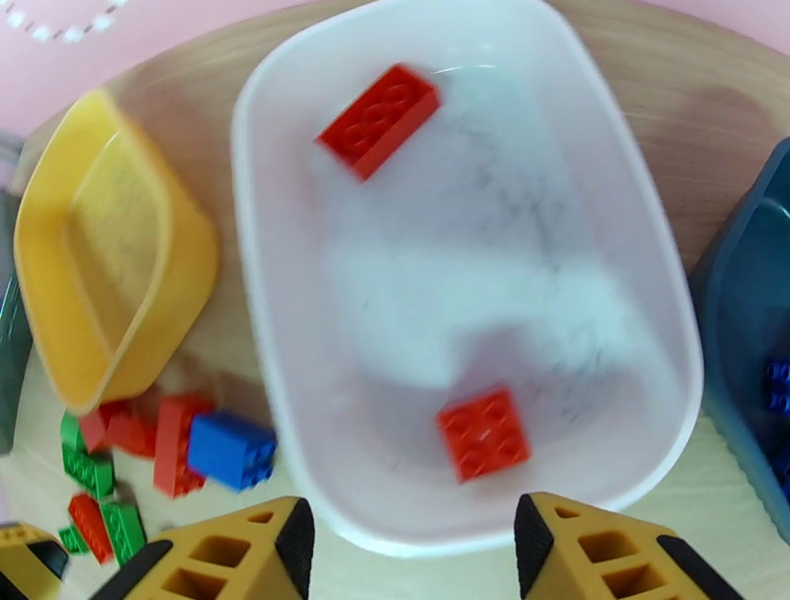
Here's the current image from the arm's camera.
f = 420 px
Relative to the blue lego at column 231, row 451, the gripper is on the right.
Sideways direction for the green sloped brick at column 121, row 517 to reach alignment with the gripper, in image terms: right.
